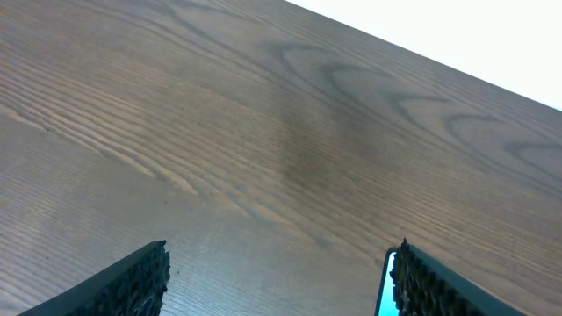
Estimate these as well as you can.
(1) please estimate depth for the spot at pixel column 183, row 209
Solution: 36.2 centimetres
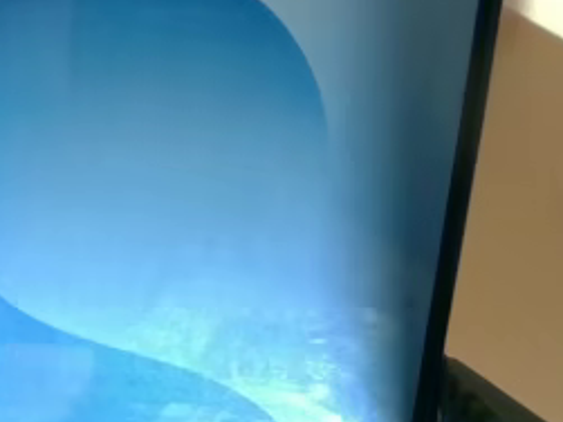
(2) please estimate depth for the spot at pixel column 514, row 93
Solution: 100.8 centimetres
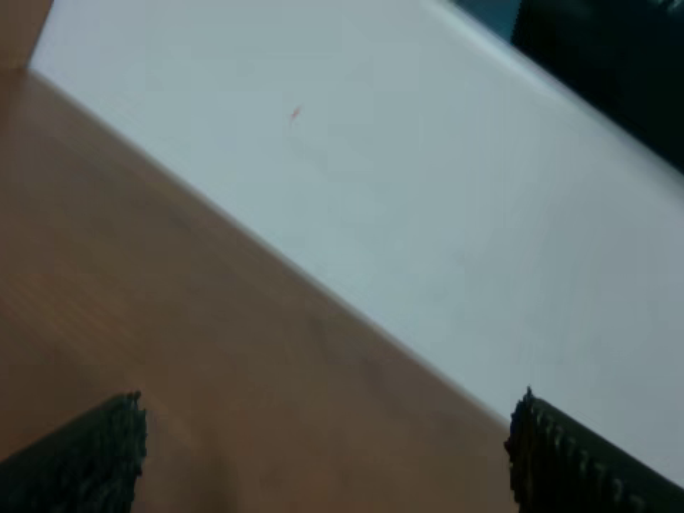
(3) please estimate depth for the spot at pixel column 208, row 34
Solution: 59.1 centimetres
